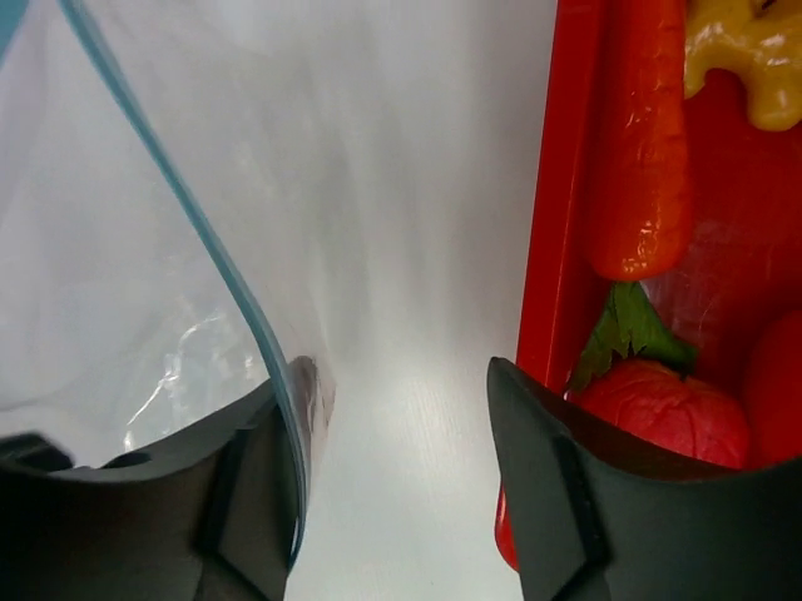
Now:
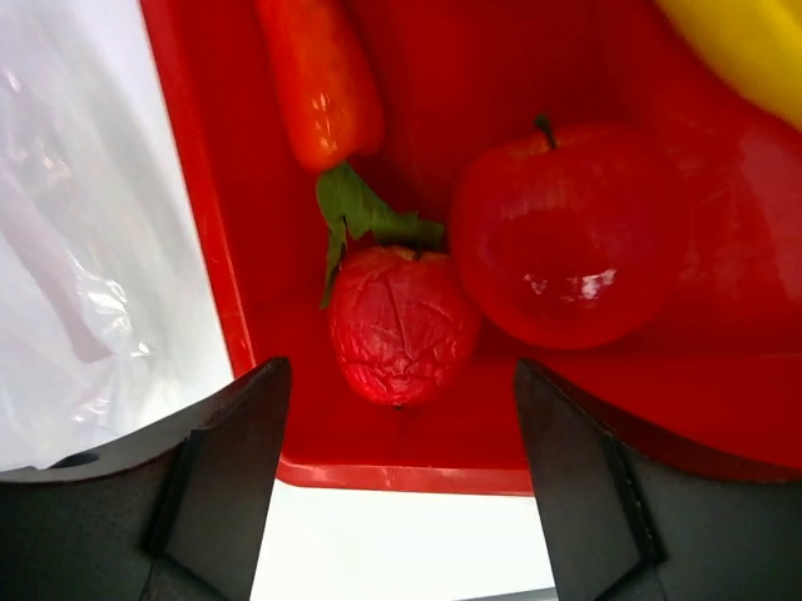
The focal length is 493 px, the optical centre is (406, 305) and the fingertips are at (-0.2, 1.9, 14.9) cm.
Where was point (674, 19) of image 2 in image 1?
out of view
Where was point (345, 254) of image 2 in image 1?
[616, 362]
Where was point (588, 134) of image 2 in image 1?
out of view
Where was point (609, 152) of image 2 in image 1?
out of view
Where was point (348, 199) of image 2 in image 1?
[635, 314]
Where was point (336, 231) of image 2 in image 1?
[609, 337]
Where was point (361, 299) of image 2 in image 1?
[659, 423]
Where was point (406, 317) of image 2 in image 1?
[705, 452]
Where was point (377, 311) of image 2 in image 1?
[677, 440]
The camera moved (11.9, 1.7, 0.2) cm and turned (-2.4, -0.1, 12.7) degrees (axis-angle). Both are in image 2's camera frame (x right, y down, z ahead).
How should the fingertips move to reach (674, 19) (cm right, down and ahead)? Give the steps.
Same point in image 1: out of view, so can't triangulate
Depth ~ 15.7 cm
Right of the camera ~ 8.7 cm
Down from the camera ~ -9.3 cm
From the fingertips = (right, down, depth) - fingertips = (8.7, -9.3, 15.7) - (-0.2, 1.9, 14.9) = (8.9, -11.2, 0.8) cm
Between the fingers? no
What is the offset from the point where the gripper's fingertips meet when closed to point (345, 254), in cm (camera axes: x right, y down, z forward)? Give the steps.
Same point in image 1: (616, 362)
Lens distortion: small
Without the rotation = (616, 362) rotated by (2.4, 0.1, -12.7) degrees = (622, 294)
Disparity in x = 622 - 345 = 277 px
Pixels from centre = 622 - 406 = 216 px
Depth = (focal length * move right - pixels from centre * move ahead) / disparity = (493 * 11.9 - 216 * 0.2) / 277 = (5866.7 - 43.2) / 277 = 5823.5 / 277 = 21.0 cm
Right of the camera = (x - centre x) * depth / focal length = (345 - 406) * 21.0 / 493 = -2.6 cm
Down from the camera = (y - centre y) * depth / focal length = (254 - 305) * 21.0 / 493 = -2.2 cm
From the fingertips = (right, down, depth) - fingertips = (-2.6, -2.2, 21.0) - (-0.2, 1.9, 14.9) = (-2.4, -4.1, 6.1) cm
Between the fingers? no
